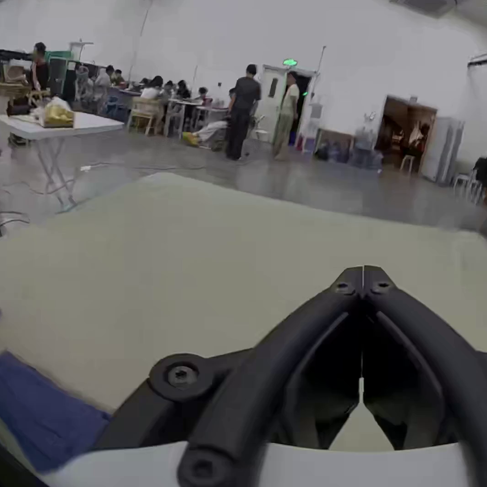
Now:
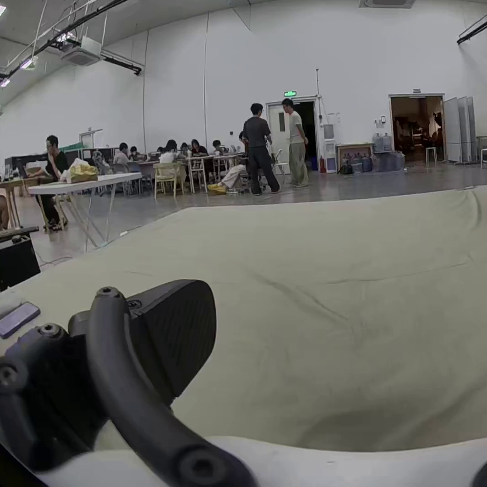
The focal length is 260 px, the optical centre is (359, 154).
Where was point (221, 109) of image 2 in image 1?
[217, 58]
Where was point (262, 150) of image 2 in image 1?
[246, 112]
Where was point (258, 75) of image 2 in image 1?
[264, 34]
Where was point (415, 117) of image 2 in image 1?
[400, 119]
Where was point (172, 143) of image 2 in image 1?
[158, 79]
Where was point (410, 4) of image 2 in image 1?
[439, 14]
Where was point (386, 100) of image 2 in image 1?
[383, 98]
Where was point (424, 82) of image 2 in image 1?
[421, 91]
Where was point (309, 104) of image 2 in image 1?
[306, 79]
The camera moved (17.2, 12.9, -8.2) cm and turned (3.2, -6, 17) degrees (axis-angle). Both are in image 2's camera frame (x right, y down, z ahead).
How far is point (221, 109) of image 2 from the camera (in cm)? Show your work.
Same point in image 1: (217, 58)
Lens distortion: too large to triangulate
Depth ≈ 679.1 cm
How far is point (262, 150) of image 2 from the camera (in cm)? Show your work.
Same point in image 1: (246, 112)
Lens distortion: too large to triangulate
Depth ≈ 453.1 cm
